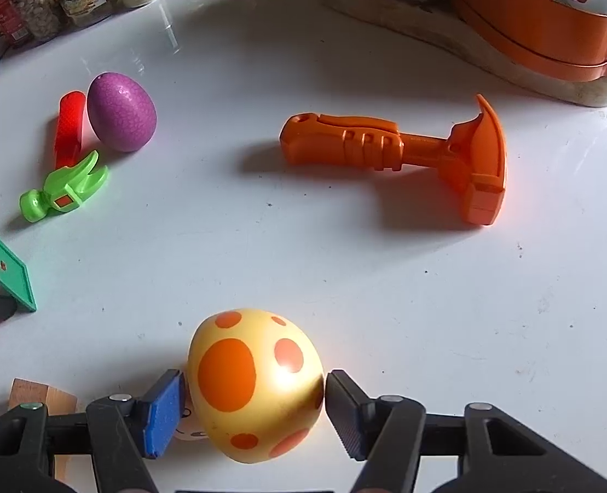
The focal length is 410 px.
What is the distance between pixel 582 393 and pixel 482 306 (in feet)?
0.254

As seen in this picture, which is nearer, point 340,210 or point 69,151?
point 340,210

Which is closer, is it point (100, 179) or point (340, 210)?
point (340, 210)

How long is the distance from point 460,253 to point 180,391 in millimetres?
169

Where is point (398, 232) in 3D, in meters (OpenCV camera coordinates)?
(0.055, -0.009, 0.233)

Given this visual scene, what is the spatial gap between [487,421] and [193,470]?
152 mm

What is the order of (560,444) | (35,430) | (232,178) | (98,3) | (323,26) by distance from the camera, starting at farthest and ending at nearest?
(98,3)
(323,26)
(232,178)
(560,444)
(35,430)

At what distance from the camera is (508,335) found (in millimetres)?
195

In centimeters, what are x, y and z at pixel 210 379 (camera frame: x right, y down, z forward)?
(-2.9, 4.2, 12.3)

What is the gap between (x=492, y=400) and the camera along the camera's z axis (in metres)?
0.180

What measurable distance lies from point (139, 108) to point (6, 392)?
216mm

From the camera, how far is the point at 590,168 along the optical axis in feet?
0.810

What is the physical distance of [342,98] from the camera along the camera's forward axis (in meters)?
0.298

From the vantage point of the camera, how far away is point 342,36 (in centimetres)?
34.6

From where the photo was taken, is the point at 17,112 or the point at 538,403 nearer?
the point at 538,403

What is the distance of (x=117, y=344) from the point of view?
0.699 ft

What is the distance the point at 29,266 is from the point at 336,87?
27.1 centimetres

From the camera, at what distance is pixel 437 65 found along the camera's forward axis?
31.3cm

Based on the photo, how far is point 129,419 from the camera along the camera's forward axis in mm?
93

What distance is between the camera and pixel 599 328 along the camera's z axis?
0.190 meters

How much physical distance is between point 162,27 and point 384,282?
1.269ft

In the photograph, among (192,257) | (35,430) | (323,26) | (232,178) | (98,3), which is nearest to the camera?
(35,430)

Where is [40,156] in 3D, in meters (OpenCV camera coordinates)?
(-0.238, -0.090, 0.314)
